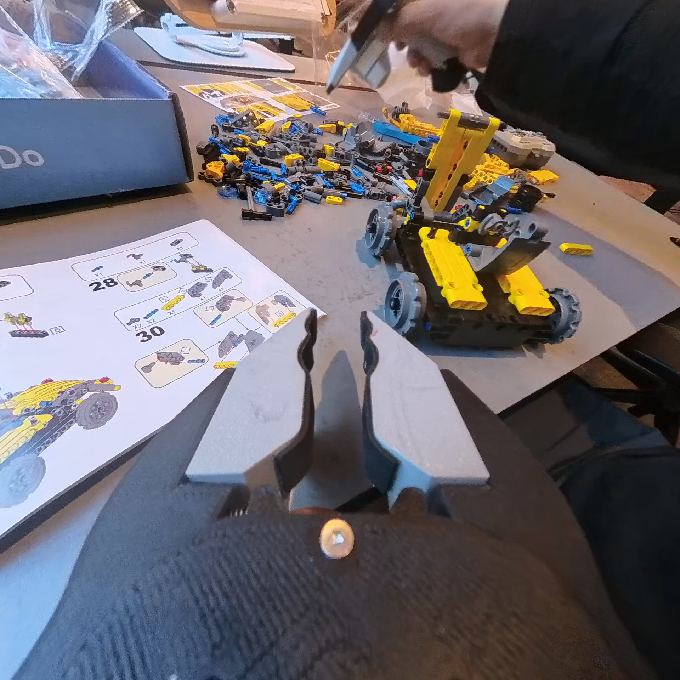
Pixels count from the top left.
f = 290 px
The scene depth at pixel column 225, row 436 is 0.07 m.
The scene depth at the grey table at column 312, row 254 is 0.22 m.
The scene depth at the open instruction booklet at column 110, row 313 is 0.15 m.
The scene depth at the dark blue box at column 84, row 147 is 0.18 m.
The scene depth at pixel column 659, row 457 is 0.21 m.
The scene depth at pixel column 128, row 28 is 0.49 m.
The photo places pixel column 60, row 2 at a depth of 0.22 m.
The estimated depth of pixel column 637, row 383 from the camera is 1.01 m.
